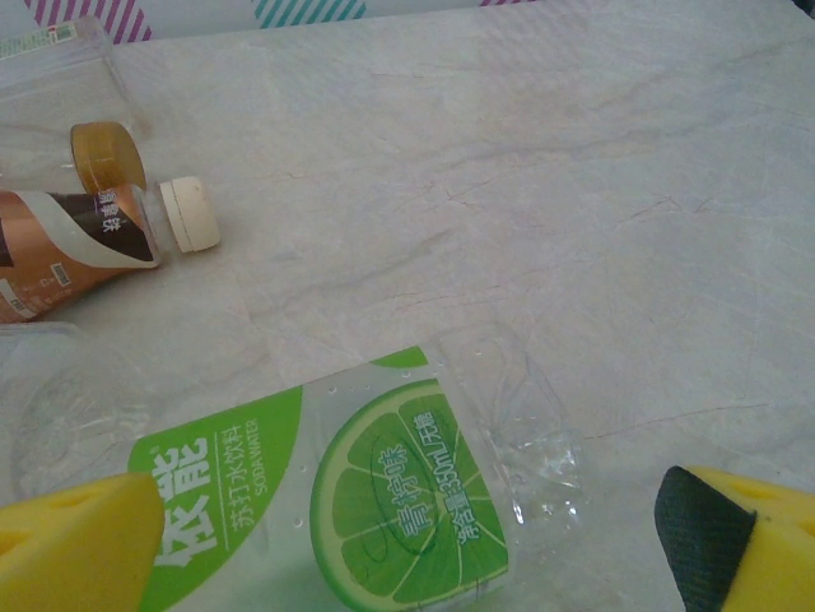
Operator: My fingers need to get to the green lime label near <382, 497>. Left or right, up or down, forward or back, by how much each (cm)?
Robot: Left: 0.5 centimetres / down: 0.5 centimetres / forward: 0.5 centimetres.
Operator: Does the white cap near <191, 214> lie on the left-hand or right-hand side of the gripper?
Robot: Left.
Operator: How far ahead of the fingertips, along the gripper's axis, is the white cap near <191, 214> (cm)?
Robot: ~13.9 centimetres.
